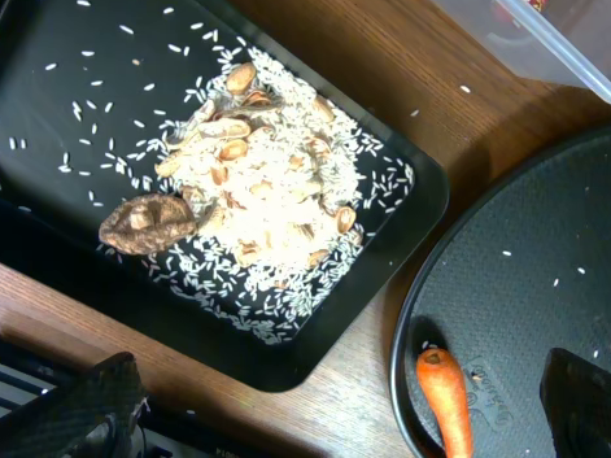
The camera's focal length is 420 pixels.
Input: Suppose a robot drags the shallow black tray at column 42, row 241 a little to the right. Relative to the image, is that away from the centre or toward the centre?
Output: Toward the centre.
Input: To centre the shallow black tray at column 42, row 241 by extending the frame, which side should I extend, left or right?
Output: Left.
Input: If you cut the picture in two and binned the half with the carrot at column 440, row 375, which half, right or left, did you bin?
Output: Right.
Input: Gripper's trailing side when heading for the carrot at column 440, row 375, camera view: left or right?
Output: Left.
